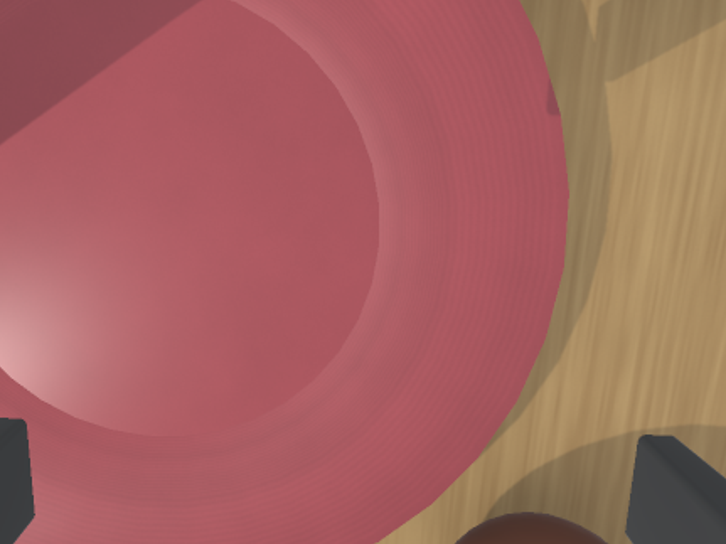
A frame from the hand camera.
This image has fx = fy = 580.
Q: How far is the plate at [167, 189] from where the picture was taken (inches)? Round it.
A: around 7in
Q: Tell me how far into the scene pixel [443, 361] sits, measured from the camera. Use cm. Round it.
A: around 18cm
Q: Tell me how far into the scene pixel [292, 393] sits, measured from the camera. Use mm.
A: around 195mm
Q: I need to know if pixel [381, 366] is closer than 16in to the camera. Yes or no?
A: yes
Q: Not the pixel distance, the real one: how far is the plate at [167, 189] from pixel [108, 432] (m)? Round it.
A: around 0.09m
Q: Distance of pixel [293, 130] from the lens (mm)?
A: around 173mm
